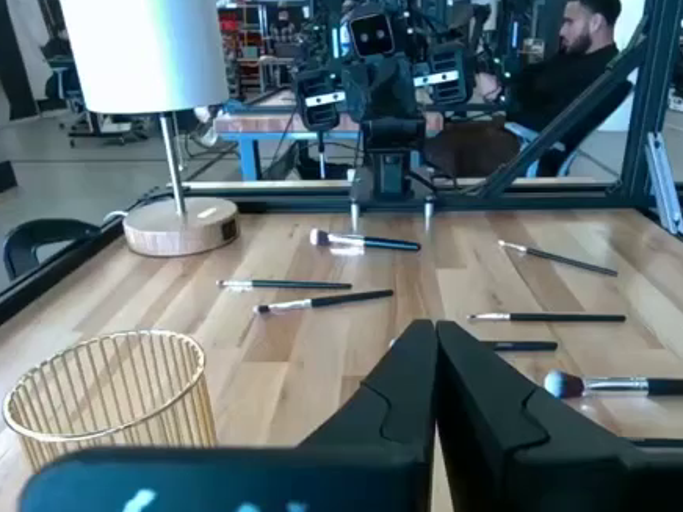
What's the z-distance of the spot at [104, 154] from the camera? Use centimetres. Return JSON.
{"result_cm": 527.2}
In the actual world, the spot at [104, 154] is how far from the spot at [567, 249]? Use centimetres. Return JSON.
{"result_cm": 544.7}
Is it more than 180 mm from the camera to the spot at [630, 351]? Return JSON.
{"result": true}
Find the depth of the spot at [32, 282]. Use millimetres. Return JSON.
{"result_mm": 556}
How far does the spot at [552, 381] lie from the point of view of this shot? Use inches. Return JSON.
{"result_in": 13.8}
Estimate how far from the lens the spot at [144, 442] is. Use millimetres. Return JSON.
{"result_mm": 217}
